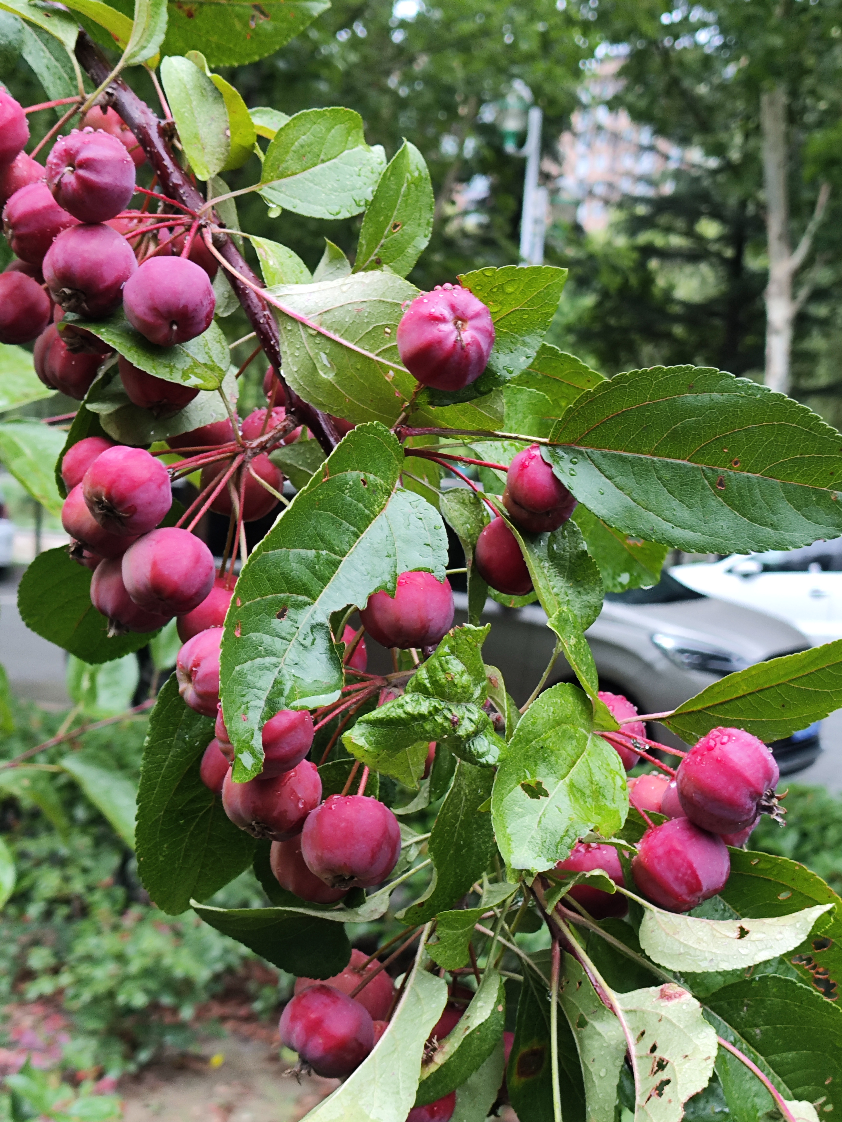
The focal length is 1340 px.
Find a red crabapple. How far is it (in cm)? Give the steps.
Pixel: (445, 338)
Endpoints: (440, 388), (452, 285)
Size in the image = √((452 - 440)² + (388 - 285)²) = 104 px
True size ≈ 2.5 cm
Distance from the camera = focal length × true size / size in the image = 1340 × 2.5 / 104 = 32.2 cm
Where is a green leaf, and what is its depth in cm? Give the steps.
Pixel: (319, 583)
Endpoints: (234, 772), (399, 446)
Size in the image = √((399 - 234)² + (772 - 446)²) = 365 px
True size ≈ 8.2 cm
Distance from the camera = focal length × true size / size in the image = 1340 × 8.2 / 365 = 30.1 cm
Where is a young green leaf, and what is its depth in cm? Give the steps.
Pixel: (398, 216)
Endpoints: (381, 267), (416, 148)
Size in the image = √((416 - 381)² + (267 - 148)²) = 124 px
True size ≈ 3.5 cm
Distance from the camera = focal length × true size / size in the image = 1340 × 3.5 / 124 = 37.8 cm
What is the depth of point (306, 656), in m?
0.30
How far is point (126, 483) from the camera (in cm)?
34.4
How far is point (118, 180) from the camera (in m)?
0.35
